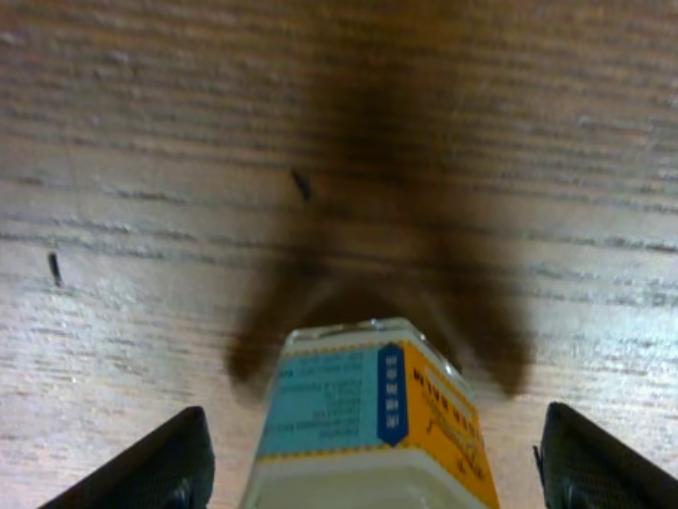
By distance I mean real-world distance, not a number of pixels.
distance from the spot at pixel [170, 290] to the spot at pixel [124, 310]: 1.1cm
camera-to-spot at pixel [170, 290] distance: 9.3cm
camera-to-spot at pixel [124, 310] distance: 9.6cm
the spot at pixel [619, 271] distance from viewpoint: 8.4cm
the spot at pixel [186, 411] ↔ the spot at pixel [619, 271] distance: 8.3cm
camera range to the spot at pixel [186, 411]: 9.1cm
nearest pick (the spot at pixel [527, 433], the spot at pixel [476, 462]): the spot at pixel [476, 462]
